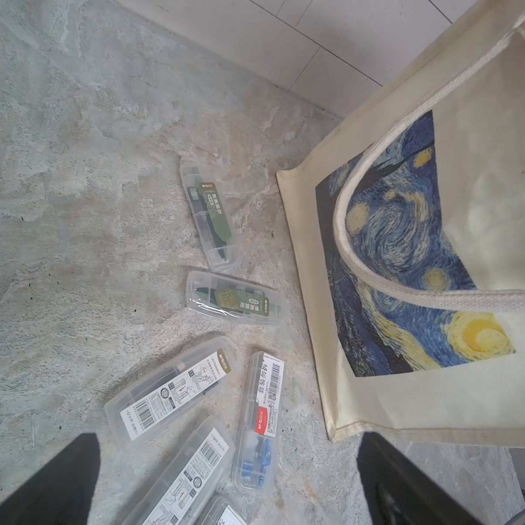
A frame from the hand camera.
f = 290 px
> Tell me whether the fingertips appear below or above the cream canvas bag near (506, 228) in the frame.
Below
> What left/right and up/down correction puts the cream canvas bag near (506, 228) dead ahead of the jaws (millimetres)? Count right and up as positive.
(+179, +27)
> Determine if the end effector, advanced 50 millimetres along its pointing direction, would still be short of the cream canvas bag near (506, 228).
Yes
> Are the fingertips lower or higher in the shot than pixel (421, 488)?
Higher
